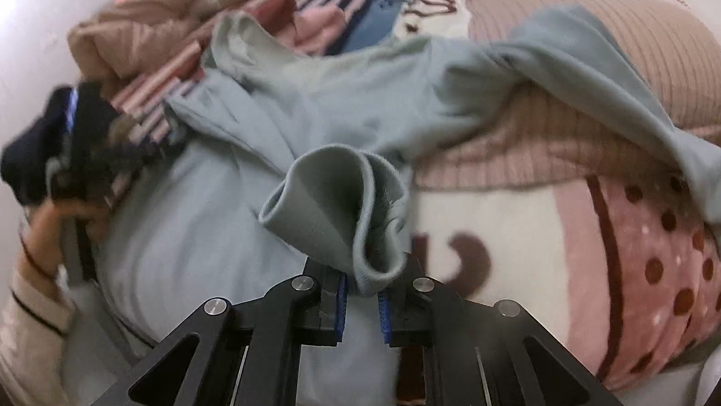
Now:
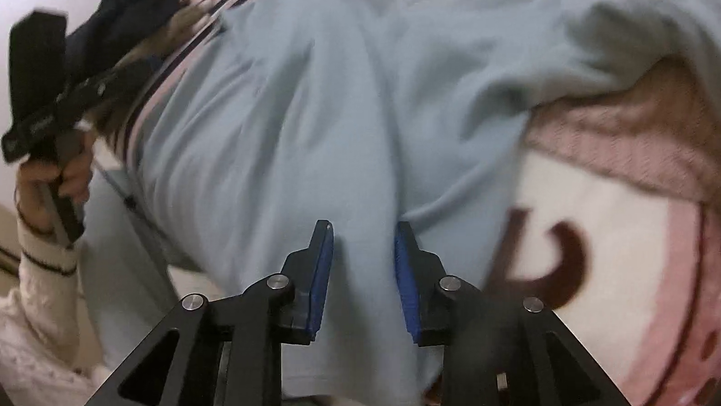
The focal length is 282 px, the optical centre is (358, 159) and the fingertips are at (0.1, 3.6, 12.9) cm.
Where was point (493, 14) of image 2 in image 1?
[380, 92]
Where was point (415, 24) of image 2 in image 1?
[319, 116]
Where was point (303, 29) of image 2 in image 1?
[229, 135]
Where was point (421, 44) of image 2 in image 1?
[325, 132]
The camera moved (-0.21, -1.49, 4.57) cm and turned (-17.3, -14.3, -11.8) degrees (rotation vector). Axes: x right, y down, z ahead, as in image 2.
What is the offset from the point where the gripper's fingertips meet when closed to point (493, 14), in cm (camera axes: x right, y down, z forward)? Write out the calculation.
Match in image 1: (380, 92)
Lens distortion: too large to triangulate
Estimated depth ≈ 18.6 cm
Right of the camera ≈ 10.8 cm
Down from the camera ≈ -11.7 cm
Offset = (right, down, depth) − fingertips = (10.8, -11.7, 18.6) − (0.1, 3.6, 12.9) = (10.7, -15.3, 5.7) cm
If I closed now, would that point be between the fingertips? no
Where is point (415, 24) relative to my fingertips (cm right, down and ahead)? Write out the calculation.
Match in image 1: (319, 116)
Lens distortion: too large to triangulate
Estimated depth ≈ 17.4 cm
Right of the camera ≈ 3.9 cm
Down from the camera ≈ -9.2 cm
Offset = (right, down, depth) − fingertips = (3.9, -9.2, 17.4) − (0.1, 3.6, 12.9) = (3.8, -12.8, 4.5) cm
If I closed now, would that point be between the fingertips? no
